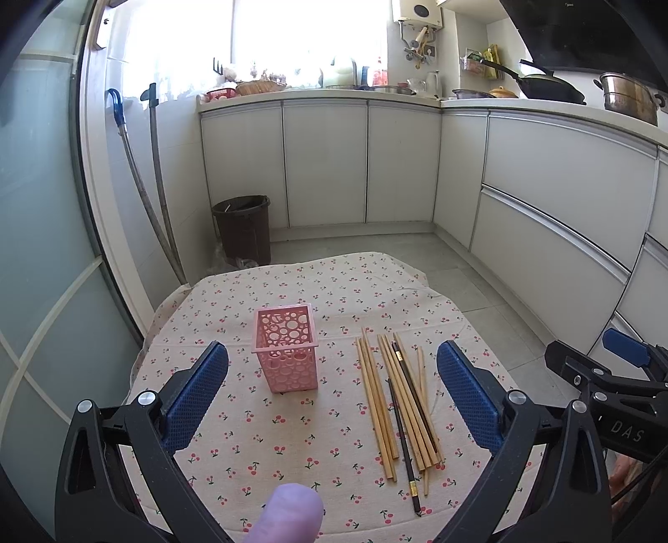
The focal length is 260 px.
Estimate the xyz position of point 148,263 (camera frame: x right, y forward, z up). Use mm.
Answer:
(-540, 606, 27)

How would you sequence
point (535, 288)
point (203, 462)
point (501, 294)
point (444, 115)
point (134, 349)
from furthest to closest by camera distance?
point (444, 115) → point (501, 294) → point (535, 288) → point (134, 349) → point (203, 462)

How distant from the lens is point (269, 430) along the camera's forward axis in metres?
0.27

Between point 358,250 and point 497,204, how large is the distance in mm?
686

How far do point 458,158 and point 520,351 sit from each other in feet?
2.88

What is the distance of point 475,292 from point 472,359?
692 millimetres

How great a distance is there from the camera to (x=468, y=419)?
7.5cm

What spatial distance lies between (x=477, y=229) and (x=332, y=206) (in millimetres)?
712

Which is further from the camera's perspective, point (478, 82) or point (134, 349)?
point (478, 82)

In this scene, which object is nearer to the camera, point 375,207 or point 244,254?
point 244,254

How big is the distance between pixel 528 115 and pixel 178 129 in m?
1.26

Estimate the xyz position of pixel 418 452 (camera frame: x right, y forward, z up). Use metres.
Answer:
(0.099, 0.236, -0.212)

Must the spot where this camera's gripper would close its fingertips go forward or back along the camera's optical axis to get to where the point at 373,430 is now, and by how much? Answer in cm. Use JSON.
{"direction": "forward", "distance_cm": 14.6}

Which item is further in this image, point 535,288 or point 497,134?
point 497,134

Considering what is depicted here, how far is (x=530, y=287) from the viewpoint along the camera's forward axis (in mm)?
701

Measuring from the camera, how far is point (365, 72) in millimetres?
1296

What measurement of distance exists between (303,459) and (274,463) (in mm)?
35

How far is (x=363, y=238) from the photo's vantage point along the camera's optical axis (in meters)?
1.38

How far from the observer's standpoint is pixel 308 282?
0.55 m

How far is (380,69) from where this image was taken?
52.83 inches

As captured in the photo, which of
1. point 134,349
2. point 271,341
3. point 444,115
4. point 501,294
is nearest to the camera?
point 271,341

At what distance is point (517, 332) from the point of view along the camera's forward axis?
0.73m

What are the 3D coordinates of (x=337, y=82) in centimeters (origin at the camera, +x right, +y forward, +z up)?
(2.2, 128.2, 117.6)

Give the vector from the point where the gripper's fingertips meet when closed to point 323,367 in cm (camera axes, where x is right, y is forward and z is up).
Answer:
(-1.6, 23.8, -10.8)

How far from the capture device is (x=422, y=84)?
4.231 ft

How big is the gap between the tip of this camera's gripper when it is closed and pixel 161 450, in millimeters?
99

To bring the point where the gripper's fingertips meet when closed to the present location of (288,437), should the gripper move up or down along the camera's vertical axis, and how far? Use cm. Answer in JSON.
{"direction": "down", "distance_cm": 16.9}
